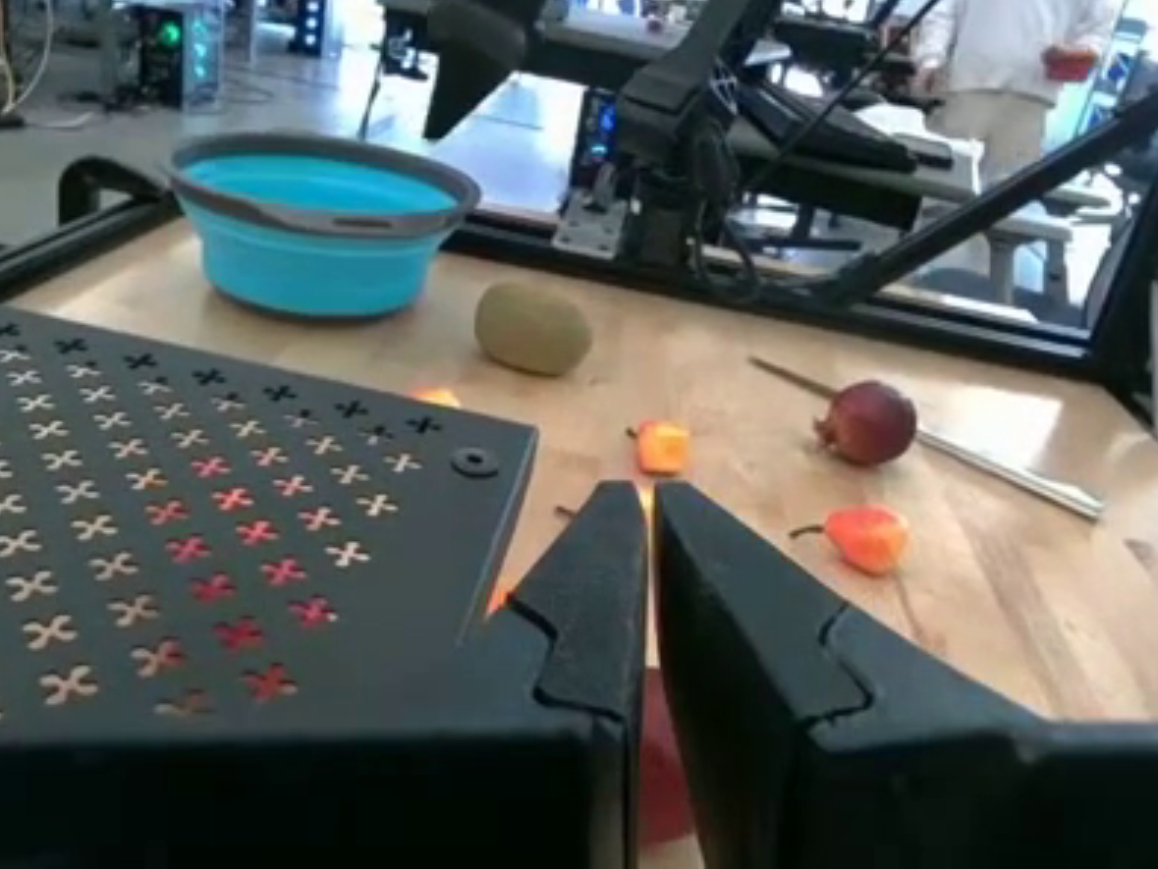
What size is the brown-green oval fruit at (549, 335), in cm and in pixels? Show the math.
Physical size: about 6.8 cm
Opposite edges: (479, 312), (588, 348)
Size in pixels = sqrt((588 - 479)^2 + (348 - 312)^2) = 115 px
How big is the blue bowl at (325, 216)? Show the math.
Physical size: about 14.9 cm
Opposite edges: (183, 207), (436, 244)
Size in pixels = sqrt((436 - 183)^2 + (244 - 207)^2) = 256 px
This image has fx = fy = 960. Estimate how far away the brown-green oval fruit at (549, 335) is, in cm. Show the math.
Distance from the camera = focal length * physical size / size in pixels = 960 * 6.8 / 115 = 56.8 cm
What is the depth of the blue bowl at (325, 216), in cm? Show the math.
Distance from the camera = focal length * physical size / size in pixels = 960 * 14.9 / 256 = 55.9 cm
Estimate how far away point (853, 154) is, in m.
1.076
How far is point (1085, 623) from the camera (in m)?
0.422
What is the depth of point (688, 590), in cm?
8.5
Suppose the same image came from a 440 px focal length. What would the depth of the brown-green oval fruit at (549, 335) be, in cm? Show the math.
Distance from the camera = focal length * physical size / size in pixels = 440 * 6.8 / 115 = 26.0 cm
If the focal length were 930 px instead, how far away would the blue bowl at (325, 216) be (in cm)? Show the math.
Distance from the camera = focal length * physical size / size in pixels = 930 * 14.9 / 256 = 54.1 cm
